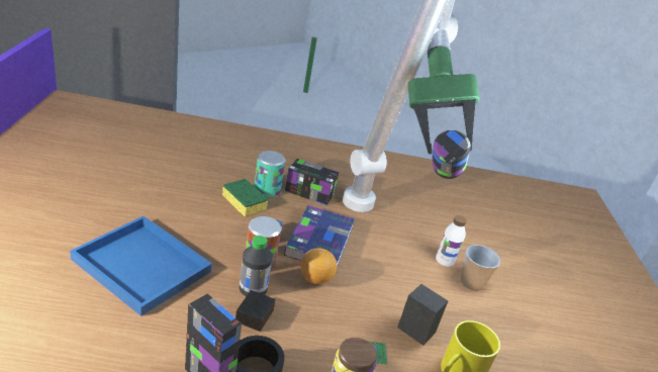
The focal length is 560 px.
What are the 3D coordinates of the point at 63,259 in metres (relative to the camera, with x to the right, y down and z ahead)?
(-0.571, 0.157, 1.213)

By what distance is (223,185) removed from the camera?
1.488 meters

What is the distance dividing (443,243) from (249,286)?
1.660 feet

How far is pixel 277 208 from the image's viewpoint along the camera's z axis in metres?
1.501

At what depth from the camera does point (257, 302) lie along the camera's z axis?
3.789 feet

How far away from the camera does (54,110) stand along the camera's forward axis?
172.5 centimetres

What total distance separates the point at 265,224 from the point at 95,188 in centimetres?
49.5

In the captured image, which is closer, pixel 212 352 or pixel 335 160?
pixel 212 352

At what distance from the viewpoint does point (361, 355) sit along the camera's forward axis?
3.099 ft

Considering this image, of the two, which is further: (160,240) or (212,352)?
(160,240)

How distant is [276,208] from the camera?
1501 mm

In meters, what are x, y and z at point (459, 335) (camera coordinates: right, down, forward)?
(0.267, 0.305, 1.140)

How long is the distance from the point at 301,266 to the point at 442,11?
0.633 meters

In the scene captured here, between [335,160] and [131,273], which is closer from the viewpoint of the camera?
[131,273]

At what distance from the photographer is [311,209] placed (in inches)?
58.13

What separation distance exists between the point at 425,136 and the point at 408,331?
0.417 meters

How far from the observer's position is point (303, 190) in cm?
155.4
